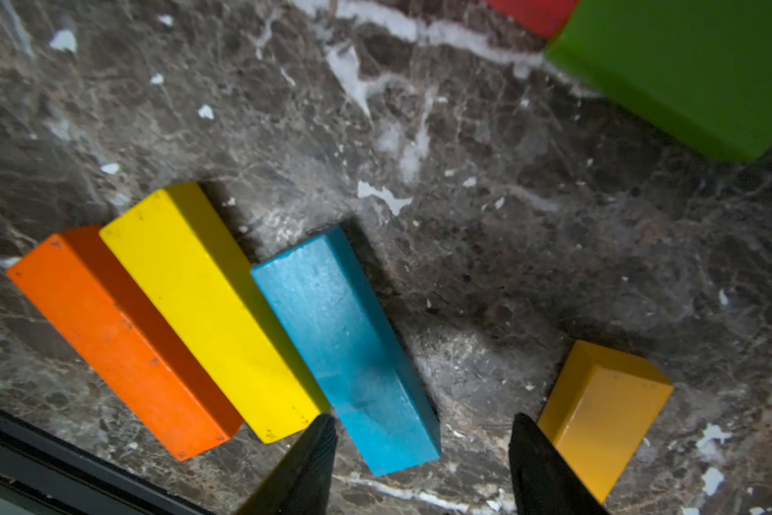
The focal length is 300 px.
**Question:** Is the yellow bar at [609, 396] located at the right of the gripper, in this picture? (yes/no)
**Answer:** Yes.

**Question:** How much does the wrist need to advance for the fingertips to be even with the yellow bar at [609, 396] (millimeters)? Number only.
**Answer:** 8

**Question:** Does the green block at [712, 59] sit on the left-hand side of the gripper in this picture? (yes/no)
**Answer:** No.

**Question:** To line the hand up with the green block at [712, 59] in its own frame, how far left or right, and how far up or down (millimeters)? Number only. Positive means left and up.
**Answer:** [-71, 95]

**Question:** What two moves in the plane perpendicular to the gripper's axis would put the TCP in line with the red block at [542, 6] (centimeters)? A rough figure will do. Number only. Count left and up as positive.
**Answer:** [-3, 11]

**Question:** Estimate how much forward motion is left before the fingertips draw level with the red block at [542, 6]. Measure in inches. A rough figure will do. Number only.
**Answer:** 1

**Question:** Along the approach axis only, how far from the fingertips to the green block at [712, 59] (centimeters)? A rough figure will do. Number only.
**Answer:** 2

